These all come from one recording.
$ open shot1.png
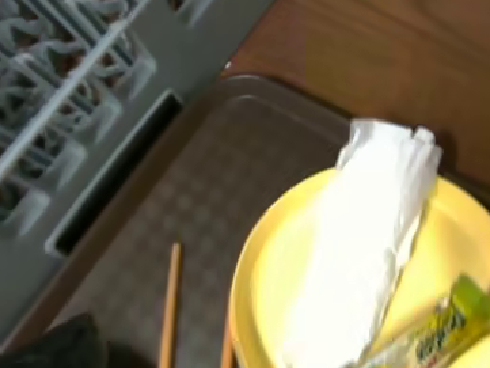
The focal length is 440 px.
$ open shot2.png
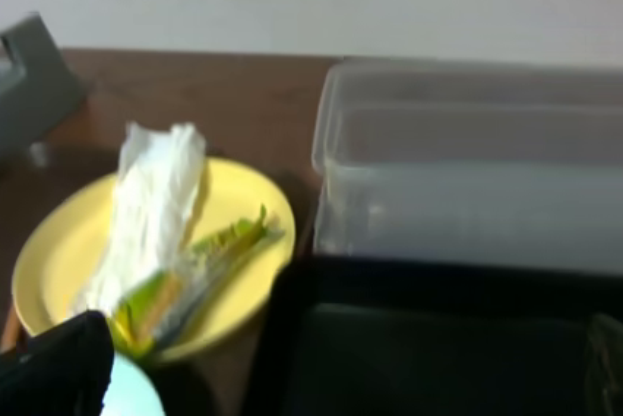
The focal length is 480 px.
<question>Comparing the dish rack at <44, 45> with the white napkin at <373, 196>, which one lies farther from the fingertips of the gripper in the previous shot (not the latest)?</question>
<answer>The dish rack</answer>
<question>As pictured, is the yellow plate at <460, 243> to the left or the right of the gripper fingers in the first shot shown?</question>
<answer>Right</answer>
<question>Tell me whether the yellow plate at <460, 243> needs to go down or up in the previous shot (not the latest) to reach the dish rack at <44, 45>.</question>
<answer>Up</answer>
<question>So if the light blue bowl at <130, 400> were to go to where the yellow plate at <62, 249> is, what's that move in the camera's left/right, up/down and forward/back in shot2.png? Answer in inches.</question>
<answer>4.0in to the left, then 2.1in up, then 4.6in forward</answer>
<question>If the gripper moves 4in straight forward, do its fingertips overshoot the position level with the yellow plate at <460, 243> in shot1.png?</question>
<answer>No</answer>
